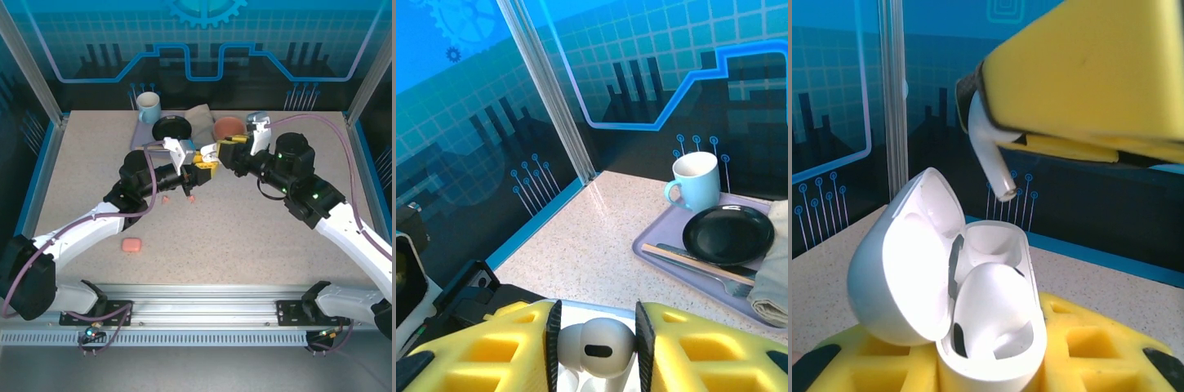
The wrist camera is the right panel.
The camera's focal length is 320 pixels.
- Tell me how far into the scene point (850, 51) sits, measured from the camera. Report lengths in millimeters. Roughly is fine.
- 632 mm
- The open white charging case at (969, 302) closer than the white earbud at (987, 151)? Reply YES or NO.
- YES
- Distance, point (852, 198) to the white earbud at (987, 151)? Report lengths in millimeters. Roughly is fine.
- 712 mm
